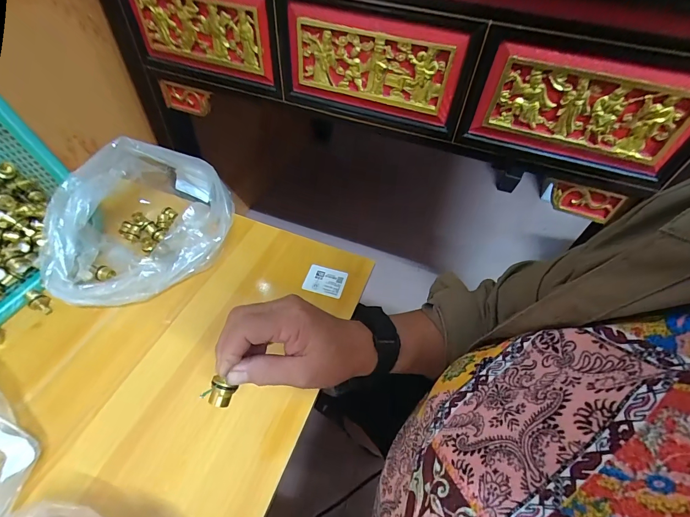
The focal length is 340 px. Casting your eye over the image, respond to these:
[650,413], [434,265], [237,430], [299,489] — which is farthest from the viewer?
[434,265]

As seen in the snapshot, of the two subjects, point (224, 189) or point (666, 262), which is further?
point (224, 189)

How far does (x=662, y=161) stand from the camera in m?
0.430

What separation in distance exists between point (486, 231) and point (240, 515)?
1.561 meters

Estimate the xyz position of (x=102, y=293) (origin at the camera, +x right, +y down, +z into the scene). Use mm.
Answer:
(-307, 45, 426)

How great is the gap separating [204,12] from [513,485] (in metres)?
0.654

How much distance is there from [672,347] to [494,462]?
10.4 cm

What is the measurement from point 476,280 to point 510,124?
141.6 centimetres

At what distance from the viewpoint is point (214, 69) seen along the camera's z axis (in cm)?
57.1

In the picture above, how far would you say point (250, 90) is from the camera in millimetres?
580

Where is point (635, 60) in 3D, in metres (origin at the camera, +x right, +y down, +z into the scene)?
(0.323, -0.221, 0.375)

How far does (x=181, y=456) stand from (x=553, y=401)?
0.359m

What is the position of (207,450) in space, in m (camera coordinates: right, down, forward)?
(-0.148, 0.206, 0.361)

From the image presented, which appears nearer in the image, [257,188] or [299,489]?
[299,489]

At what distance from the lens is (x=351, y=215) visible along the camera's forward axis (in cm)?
152.4

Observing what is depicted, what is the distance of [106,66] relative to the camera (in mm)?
599

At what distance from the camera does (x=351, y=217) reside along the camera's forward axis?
1536 mm

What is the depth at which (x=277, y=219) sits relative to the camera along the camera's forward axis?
132.2 cm

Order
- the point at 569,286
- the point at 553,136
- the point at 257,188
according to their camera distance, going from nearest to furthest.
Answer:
the point at 569,286, the point at 553,136, the point at 257,188

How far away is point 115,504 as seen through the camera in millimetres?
326

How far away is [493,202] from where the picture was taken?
1.515 meters

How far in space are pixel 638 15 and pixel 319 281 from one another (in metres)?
0.488

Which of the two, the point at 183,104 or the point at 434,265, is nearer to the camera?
the point at 183,104
